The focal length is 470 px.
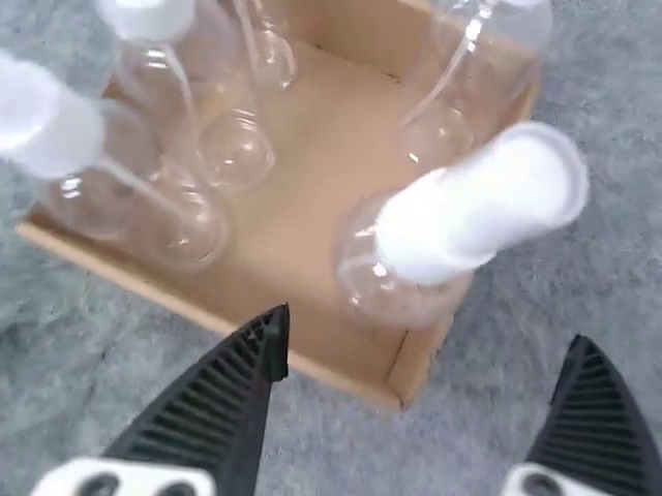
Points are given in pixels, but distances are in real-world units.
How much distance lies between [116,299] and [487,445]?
19.1 cm

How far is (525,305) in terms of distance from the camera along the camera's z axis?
23.3 centimetres

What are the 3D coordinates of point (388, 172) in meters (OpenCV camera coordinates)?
(0.026, -0.042, 0.251)

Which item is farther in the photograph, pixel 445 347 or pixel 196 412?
pixel 445 347

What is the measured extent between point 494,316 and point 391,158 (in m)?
0.099

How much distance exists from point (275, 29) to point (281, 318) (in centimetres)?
20.0

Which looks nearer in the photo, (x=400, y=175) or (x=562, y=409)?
(x=562, y=409)

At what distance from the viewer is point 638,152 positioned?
256 millimetres

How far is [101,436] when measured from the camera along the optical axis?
21.5cm

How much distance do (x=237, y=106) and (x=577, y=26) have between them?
206mm

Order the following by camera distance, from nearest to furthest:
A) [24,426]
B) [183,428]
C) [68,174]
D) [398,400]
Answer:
[183,428] → [68,174] → [398,400] → [24,426]

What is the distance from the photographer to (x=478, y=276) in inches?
9.31

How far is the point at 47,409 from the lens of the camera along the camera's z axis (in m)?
0.218

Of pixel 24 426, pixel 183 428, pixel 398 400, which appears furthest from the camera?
pixel 24 426

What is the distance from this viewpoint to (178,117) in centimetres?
25.5

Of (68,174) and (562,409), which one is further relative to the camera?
(68,174)

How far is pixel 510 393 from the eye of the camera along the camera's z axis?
22.1 centimetres

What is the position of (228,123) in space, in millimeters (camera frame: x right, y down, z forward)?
(-62, -69, 255)

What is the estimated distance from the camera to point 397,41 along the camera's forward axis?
238 millimetres

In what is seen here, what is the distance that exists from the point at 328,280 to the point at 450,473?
105mm

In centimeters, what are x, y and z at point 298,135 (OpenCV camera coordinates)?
(-2.3, -6.2, 25.6)

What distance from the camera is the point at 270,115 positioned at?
0.848 feet

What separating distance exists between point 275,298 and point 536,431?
0.137m
